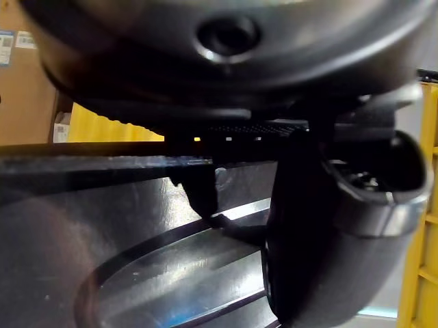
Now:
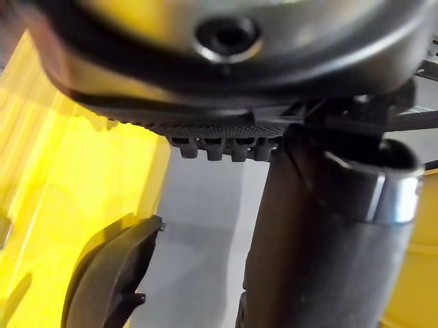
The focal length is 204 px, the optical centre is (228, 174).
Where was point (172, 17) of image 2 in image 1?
moved
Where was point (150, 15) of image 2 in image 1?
moved
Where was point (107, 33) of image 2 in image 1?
on the gripper
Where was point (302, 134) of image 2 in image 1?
on the gripper
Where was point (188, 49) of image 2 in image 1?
moved
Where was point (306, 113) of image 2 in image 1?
on the gripper
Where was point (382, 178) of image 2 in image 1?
moved
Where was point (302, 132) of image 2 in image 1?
on the gripper
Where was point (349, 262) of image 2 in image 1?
moved
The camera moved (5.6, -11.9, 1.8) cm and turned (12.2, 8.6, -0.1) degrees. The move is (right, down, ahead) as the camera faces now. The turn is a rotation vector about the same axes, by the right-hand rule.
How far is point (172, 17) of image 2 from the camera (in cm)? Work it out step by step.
Same point in image 1: it moved, so can't triangulate
Estimated depth ≈ 4.2 cm
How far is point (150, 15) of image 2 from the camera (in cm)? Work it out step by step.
Same point in image 1: it moved, so can't triangulate
Estimated depth ≈ 4.2 cm
